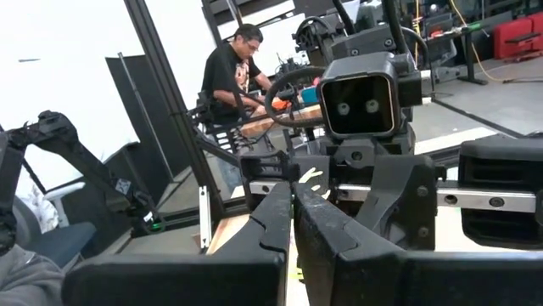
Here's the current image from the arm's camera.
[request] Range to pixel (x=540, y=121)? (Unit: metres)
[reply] about 2.40 m
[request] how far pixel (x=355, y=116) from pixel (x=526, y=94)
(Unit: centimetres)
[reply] about 406 cm
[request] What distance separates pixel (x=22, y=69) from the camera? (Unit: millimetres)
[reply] about 2095 mm
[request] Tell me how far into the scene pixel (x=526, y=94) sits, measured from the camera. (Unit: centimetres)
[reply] about 305 cm
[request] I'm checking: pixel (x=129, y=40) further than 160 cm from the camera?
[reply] yes
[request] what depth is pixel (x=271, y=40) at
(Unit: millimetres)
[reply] about 3736 mm
